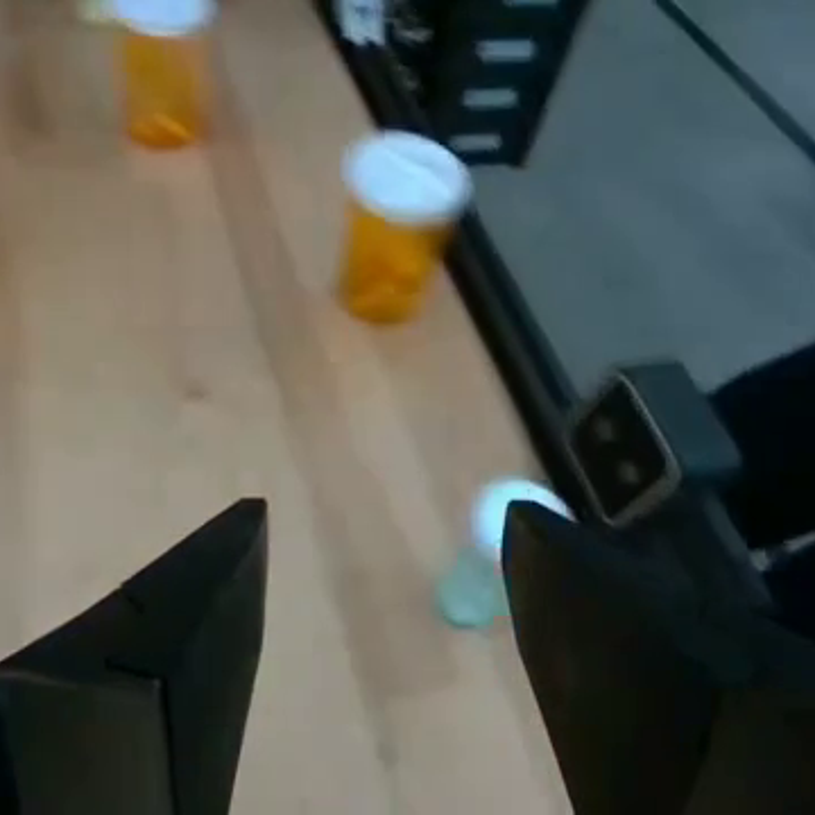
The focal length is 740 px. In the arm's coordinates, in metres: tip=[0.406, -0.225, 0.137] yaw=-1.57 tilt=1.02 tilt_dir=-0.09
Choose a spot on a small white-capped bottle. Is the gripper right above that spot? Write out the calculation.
Small white-capped bottle: at (472, 585)
Going straight down, the gripper lands at: (291, 765)
Error right in the picture ≈ 0.053 m
Error up in the picture ≈ 0.047 m
Picture right, in the arm's axes = (cos(yaw), sin(yaw)) = (cos(-1.57), sin(-1.57)) = (0.001, -1.000)
Picture up, in the arm's axes = (-sin(yaw), cos(yaw)) = (1.000, 0.001)
Move = error right × picture right + error up × picture up = 0.053 × (0.001, -1.000) + 0.047 × (1.000, 0.001) = (0.047, -0.053) m
New position = tip + move = (0.406, -0.225) + (0.047, -0.053) = (0.453, -0.278) m
Distance to move = √(0.047² + (-0.053)²) = 0.071 m
Lined up (within 0.02 m)? 0.071 ≥ 0.02, so no
